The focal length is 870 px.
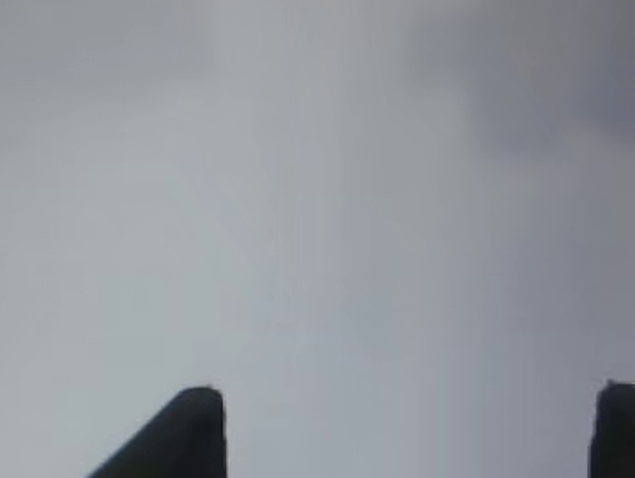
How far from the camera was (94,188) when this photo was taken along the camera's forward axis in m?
0.27

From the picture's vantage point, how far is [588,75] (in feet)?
0.87

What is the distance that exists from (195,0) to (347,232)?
0.273ft

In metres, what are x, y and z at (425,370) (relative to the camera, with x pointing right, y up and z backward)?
(0.034, -0.042, -0.276)

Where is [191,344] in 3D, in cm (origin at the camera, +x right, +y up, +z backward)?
(-3.9, -3.2, -27.5)

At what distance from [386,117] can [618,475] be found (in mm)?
176

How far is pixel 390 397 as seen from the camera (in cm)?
27.7

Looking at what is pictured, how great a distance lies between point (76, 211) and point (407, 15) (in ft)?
0.38

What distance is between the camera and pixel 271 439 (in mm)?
278

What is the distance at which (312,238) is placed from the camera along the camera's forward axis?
27.1cm

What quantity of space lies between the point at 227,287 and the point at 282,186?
0.04 metres

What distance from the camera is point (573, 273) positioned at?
27.2cm

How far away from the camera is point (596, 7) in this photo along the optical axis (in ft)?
0.86

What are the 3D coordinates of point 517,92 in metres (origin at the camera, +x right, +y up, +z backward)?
(0.062, 0.045, -0.266)

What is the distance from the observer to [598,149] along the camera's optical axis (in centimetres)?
26.8

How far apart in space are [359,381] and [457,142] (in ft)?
0.27

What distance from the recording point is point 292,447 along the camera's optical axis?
10.96 inches
